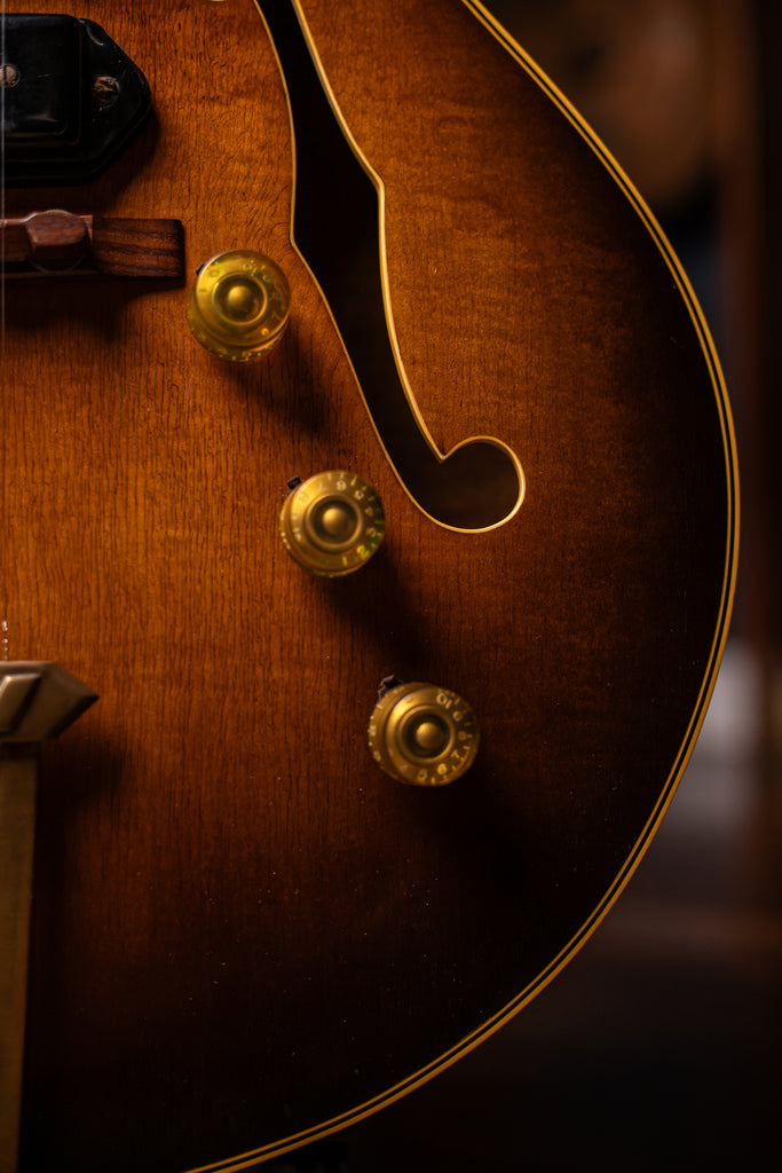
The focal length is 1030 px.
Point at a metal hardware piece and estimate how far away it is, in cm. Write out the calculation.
Location: (423, 733)
Edges: (373, 710), (474, 760)
Size in pixels = √((474 − 373)² + (760 − 710)²) = 113 px
Real size ≈ 2.6 cm
Depth = focal length × real size ÷ size in pixels = 1030 × 2.6 ÷ 113 = 23.7 cm
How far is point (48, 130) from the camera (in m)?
0.246
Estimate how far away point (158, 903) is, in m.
0.249
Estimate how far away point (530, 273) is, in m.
0.263
